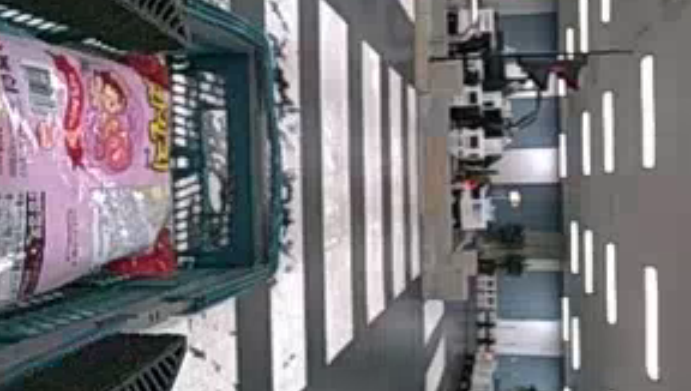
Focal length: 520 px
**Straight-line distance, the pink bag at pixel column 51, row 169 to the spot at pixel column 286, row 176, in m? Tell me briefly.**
Straight line: 2.41 m.

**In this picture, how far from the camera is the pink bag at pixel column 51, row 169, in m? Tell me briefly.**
Around 0.28 m.

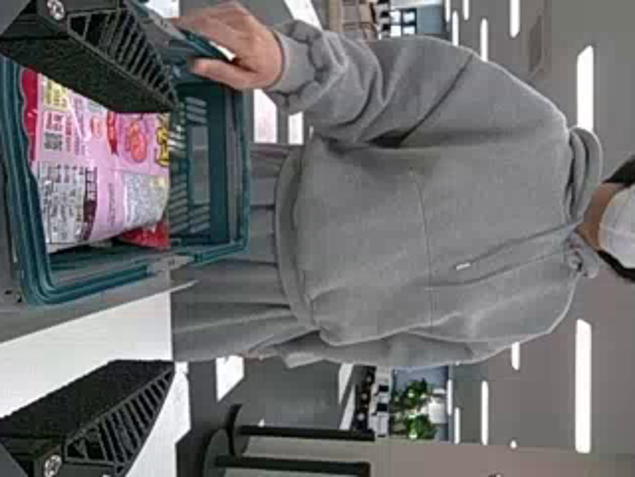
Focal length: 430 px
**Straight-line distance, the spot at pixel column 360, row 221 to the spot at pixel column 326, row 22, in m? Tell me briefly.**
Straight line: 6.33 m.

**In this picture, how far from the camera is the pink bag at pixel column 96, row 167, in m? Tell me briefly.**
Around 0.32 m.

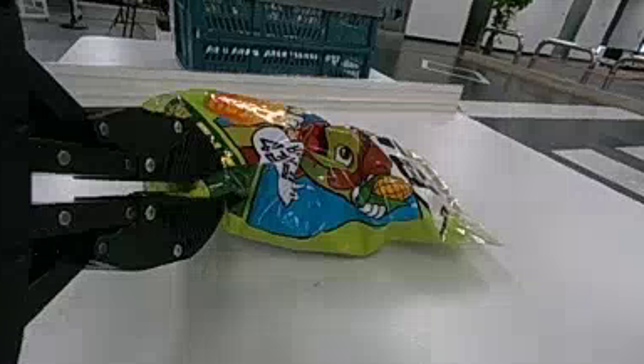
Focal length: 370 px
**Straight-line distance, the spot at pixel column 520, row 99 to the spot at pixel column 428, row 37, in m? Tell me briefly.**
Straight line: 5.66 m.

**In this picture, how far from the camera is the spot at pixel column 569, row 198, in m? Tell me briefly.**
Around 0.37 m.

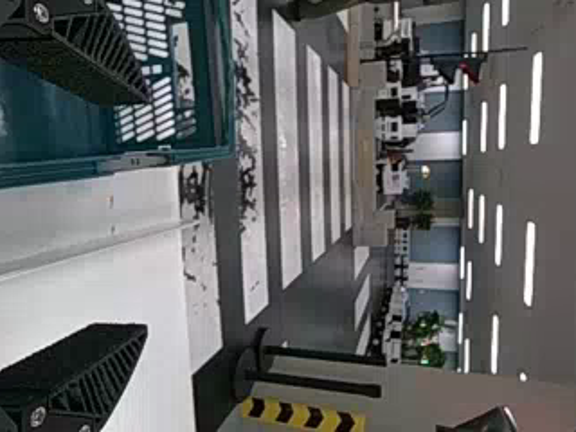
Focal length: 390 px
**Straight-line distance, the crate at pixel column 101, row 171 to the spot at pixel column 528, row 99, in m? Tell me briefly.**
Straight line: 7.05 m.

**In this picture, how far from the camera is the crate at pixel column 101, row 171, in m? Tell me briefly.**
Around 0.25 m.

